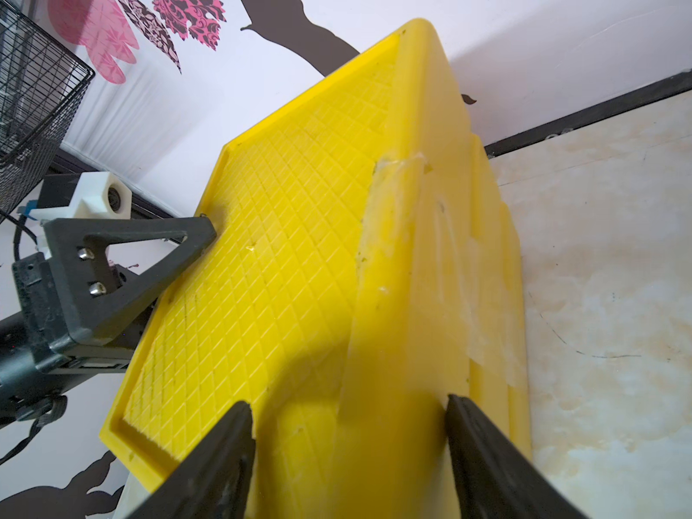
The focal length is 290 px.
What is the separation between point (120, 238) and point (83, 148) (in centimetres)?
59.1

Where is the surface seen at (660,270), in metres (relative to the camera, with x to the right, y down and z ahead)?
(0.236, 0.008, 0.214)

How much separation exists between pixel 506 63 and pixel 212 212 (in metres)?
0.33

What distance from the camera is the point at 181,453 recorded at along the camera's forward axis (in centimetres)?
12.2

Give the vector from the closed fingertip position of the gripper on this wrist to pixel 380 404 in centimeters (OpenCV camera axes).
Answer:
(0.6, -1.6, -2.7)

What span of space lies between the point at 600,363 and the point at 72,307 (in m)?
0.34

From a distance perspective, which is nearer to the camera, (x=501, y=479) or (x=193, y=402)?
(x=501, y=479)

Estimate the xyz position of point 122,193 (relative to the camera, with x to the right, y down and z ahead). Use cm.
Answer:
(-18.9, -5.2, 24.7)

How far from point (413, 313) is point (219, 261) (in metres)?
0.13

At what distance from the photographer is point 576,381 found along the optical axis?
221 millimetres

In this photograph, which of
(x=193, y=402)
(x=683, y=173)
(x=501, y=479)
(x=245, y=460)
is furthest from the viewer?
(x=683, y=173)

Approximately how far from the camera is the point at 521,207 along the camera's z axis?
0.30 m

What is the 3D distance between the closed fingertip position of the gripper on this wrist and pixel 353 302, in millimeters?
34

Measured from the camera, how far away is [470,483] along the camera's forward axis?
7.7 centimetres

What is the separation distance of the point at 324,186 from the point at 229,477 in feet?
0.34

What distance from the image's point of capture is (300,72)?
360 mm

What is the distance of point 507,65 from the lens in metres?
0.31

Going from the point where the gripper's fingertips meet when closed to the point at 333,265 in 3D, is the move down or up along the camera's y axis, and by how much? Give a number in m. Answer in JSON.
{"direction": "up", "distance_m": 0.045}

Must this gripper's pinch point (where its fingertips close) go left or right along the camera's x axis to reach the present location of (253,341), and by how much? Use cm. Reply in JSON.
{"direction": "left", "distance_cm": 4.0}

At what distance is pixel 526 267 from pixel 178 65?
0.48 m

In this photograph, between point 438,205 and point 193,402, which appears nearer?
point 438,205

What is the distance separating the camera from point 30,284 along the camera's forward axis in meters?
0.17

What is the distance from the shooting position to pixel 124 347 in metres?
0.18

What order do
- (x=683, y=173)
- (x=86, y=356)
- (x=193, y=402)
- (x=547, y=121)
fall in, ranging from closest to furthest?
(x=193, y=402), (x=86, y=356), (x=683, y=173), (x=547, y=121)

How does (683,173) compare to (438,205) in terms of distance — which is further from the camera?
(683,173)

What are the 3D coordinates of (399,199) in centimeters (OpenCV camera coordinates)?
(1.7, -1.8, 9.1)

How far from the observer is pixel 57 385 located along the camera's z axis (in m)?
0.19
